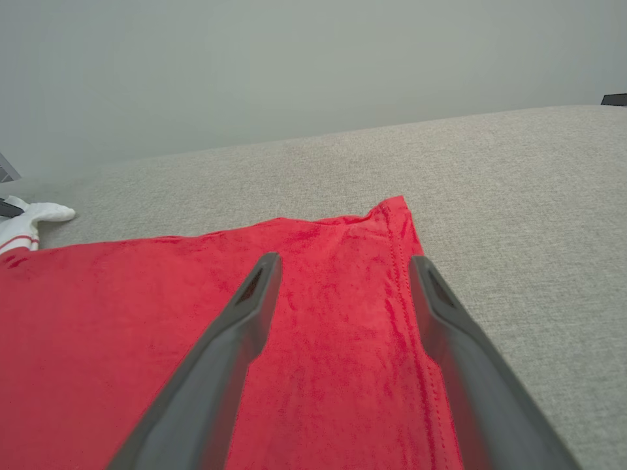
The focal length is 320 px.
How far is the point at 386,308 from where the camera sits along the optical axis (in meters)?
0.153

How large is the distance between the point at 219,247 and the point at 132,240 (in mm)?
65

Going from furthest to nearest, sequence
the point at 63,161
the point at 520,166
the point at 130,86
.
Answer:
1. the point at 63,161
2. the point at 130,86
3. the point at 520,166

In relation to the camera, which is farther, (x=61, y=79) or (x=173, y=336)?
(x=61, y=79)

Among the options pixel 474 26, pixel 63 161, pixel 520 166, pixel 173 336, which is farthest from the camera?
pixel 63 161

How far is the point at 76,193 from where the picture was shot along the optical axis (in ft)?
1.022

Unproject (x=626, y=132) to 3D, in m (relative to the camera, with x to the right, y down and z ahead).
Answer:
(0.269, -0.089, 0.251)

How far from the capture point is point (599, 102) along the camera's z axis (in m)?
0.455

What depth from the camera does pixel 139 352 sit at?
0.158m

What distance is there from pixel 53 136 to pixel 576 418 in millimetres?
715

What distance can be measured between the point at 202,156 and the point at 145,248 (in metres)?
0.152

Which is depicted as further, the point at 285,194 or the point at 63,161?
the point at 63,161

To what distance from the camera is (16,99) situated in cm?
49.7

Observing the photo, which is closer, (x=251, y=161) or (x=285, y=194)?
(x=285, y=194)

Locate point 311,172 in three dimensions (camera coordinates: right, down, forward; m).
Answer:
(-0.002, -0.051, 0.263)

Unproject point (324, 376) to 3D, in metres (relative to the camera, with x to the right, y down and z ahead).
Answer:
(0.005, 0.061, 0.137)

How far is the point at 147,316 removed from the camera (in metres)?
0.172

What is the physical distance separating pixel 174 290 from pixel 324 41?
1.204 feet

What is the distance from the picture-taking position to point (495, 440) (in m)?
0.054

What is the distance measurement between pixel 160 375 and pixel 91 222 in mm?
177

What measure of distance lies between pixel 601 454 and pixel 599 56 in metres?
0.542

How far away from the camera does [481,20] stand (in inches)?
14.85

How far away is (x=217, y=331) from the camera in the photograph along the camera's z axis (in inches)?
3.06
